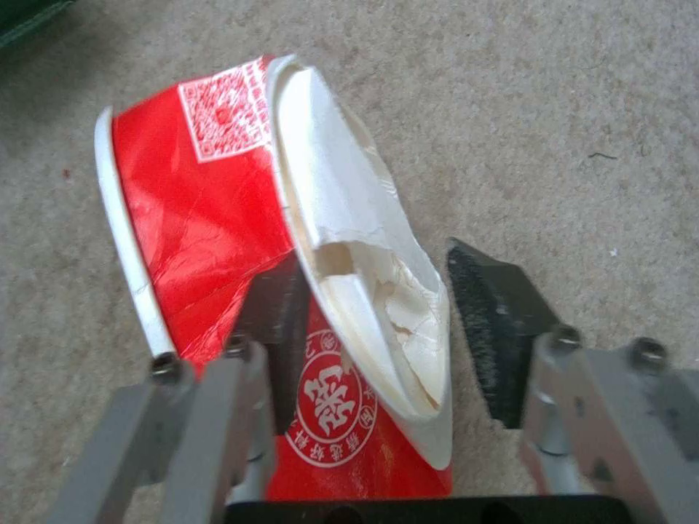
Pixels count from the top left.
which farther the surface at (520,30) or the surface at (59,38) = The surface at (520,30)
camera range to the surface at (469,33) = 0.191 m
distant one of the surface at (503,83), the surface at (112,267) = The surface at (503,83)
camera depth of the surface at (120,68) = 0.158 m
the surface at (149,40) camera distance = 0.163 m
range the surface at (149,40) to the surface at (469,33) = 0.161 m
